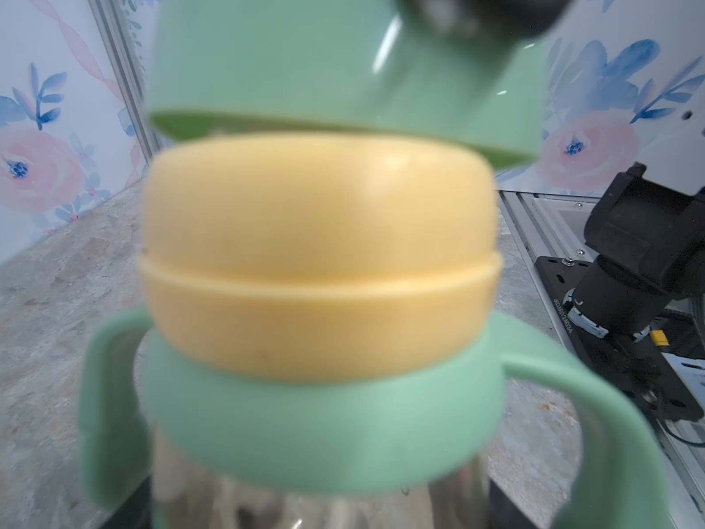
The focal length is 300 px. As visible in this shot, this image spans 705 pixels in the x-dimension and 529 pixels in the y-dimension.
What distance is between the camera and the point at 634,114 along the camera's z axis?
0.492m

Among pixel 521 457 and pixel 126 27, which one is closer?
pixel 521 457

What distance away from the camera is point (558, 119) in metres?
0.507

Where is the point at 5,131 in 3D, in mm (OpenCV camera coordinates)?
(-506, -183, 379)

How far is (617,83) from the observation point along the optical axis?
474 millimetres

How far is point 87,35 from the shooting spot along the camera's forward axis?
478mm

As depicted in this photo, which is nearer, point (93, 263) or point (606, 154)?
point (93, 263)

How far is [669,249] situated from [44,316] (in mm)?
600

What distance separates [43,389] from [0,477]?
0.069 m

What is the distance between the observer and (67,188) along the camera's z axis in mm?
469

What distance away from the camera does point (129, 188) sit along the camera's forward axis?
1.766ft

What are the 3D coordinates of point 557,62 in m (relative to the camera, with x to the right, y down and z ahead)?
(0.291, -0.273, 0.468)

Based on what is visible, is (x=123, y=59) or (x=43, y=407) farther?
(x=123, y=59)

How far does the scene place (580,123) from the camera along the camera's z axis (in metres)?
0.506

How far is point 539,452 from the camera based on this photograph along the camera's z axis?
0.245 m

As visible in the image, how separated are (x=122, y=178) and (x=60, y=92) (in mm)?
164

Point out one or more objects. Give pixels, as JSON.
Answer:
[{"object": "pale green ring", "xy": [323, 434]}, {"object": "yellow collar", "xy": [319, 257]}]

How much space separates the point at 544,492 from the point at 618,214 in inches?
8.51
